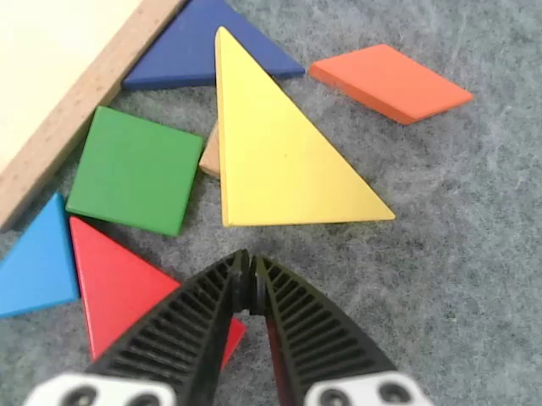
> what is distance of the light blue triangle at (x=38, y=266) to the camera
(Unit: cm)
11.7 centimetres.
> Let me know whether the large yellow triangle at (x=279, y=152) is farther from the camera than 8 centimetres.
Yes.
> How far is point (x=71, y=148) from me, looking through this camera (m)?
0.129 metres.
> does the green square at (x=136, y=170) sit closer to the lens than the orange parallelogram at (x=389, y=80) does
Yes.
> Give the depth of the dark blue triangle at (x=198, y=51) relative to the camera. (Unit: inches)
5.4 inches.
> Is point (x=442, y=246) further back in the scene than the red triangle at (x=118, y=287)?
Yes.
